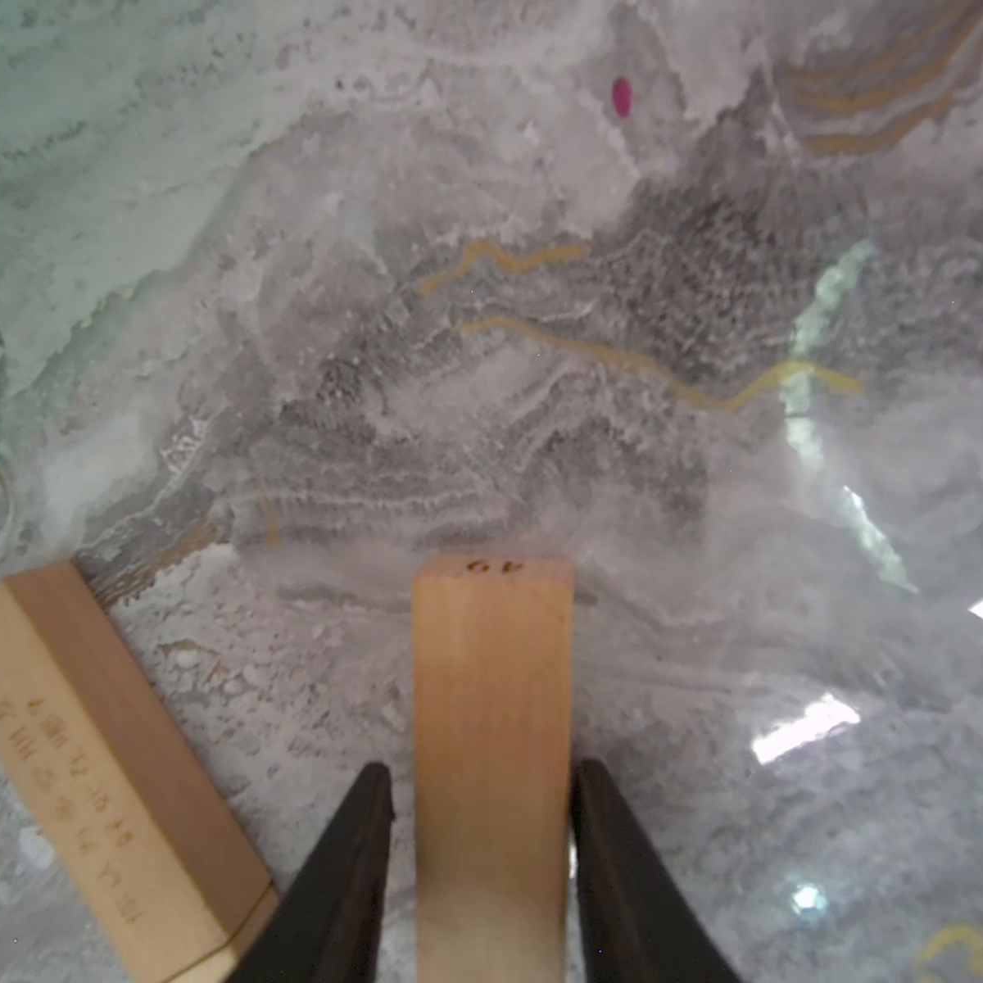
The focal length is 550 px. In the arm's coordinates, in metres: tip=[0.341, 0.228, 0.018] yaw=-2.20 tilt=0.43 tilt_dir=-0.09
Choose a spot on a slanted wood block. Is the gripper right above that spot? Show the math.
Slanted wood block: pixel (491, 681)
Where the gripper would land: (479, 796)
Error right in the image ≈ 0.003 m
Error up in the image ≈ 0.023 m
Image right, in the arm's axes = (cos(yaw), sin(yaw)) = (cos(-2.20), sin(-2.20)) = (-0.589, -0.808)
Image up, in the arm's axes = (-sin(yaw), cos(yaw)) = (0.808, -0.589)
Move = error right × image right + error up × image up = 0.003 × (-0.589, -0.808) + 0.023 × (0.808, -0.589) = (0.017, -0.016) m
Target = tip + move = (0.341, 0.228) + (0.017, -0.016) = (0.358, 0.212) m
Length of the move = √(0.017² + (-0.016)²) = 0.023 m
Lined up (within 0.02 m)? 0.023 ≥ 0.02, so no
